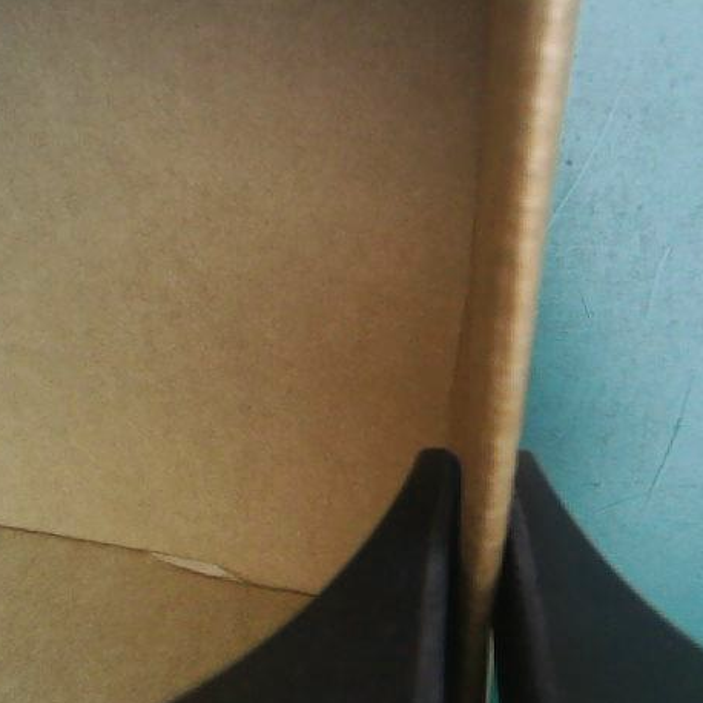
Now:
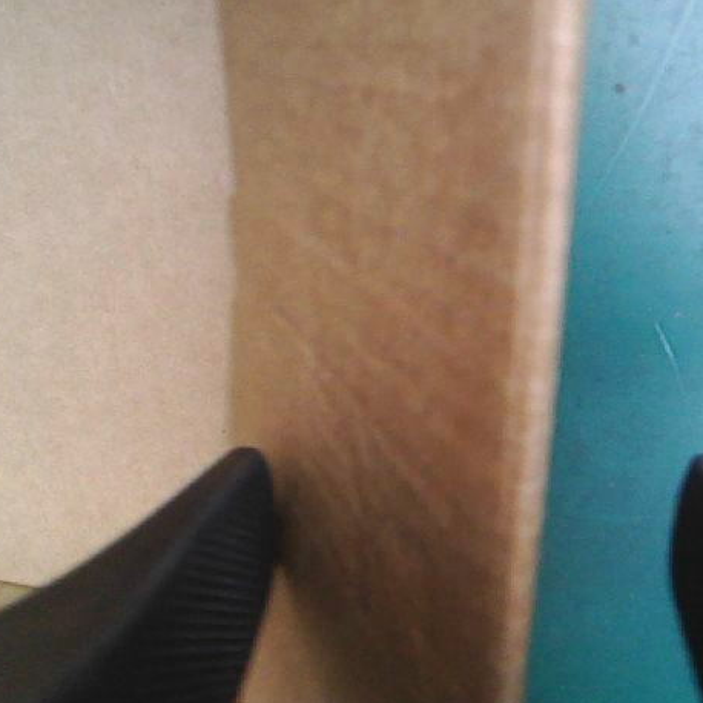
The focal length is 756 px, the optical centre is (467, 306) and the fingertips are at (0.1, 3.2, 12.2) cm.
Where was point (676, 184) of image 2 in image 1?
[597, 217]
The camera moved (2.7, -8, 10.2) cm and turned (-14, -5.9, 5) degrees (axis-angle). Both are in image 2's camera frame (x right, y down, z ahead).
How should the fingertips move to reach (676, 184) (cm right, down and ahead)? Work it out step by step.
In image 1: (597, 217)
Lens distortion: small
Without the rotation = (597, 217) rotated by (14, 5.9, -5) degrees = (673, 0)
Disparity in y = 0 - 184 = -184 px
Pixels from centre = 0 - 306 = -306 px
Depth = (focal length × move down - pixels from centre × move ahead) / disparity = (756 × (-8) - (-306) × 10.2) / (-184) = (-6048 - (-3121.2)) / (-184) = -2926.8 / (-184) = 15.9 cm
Right of the camera = (x - centre x) × depth / focal length = (676 - 467) × 15.9 / 756 = 4.4 cm
Down from the camera = (y - centre y) × depth / focal length = (184 - 306) × 15.9 / 756 = -2.6 cm
Offset = (right, down, depth) - fingertips = (4.4, -2.6, 15.9) - (0.1, 3.2, 12.2) = (4.3, -5.8, 3.7) cm
Between the fingers? no
